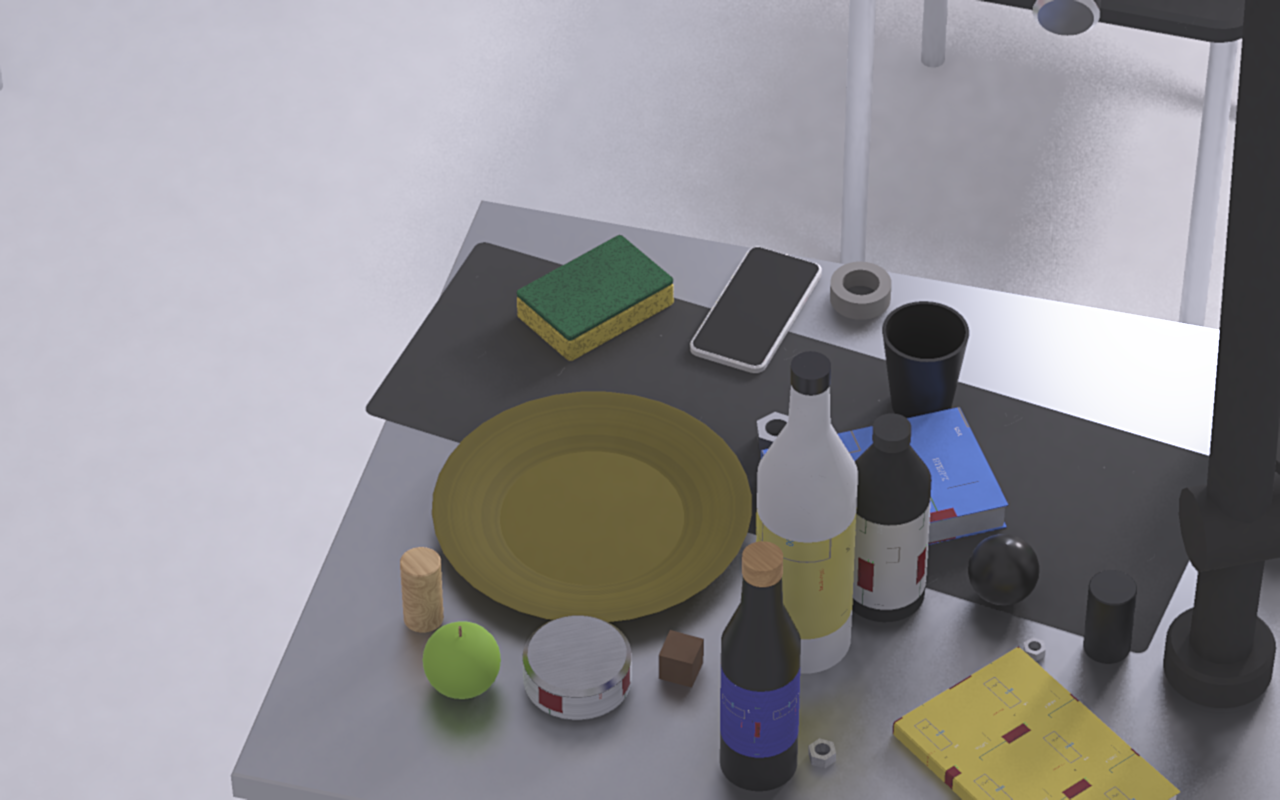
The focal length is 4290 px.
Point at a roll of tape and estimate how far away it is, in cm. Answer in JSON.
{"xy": [860, 302], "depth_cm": 363.1}
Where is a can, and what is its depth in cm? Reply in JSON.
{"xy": [577, 667], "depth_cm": 331.9}
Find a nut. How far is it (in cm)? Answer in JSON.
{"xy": [822, 747], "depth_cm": 330.0}
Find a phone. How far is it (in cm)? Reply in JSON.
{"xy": [756, 309], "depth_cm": 364.1}
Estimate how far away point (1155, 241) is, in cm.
479.2
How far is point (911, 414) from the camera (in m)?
3.54
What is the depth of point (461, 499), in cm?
347.7
